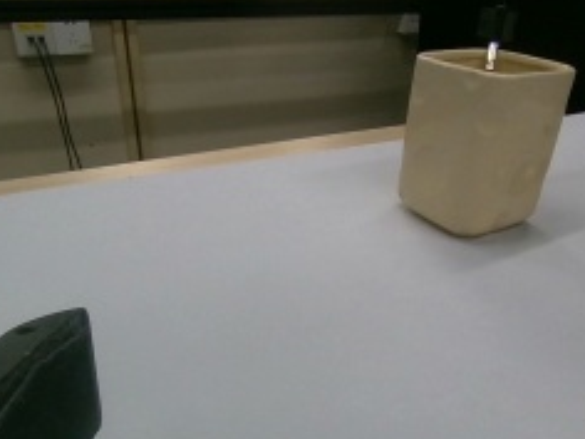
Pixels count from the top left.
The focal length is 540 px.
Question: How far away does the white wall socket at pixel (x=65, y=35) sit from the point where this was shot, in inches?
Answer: Somewhere near 49.8in.

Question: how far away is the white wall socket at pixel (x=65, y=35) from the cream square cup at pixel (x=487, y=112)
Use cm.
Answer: 125.6cm or so.

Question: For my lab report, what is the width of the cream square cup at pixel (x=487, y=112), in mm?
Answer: Somewhere near 95mm.

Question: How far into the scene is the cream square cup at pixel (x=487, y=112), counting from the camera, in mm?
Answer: Around 317mm.

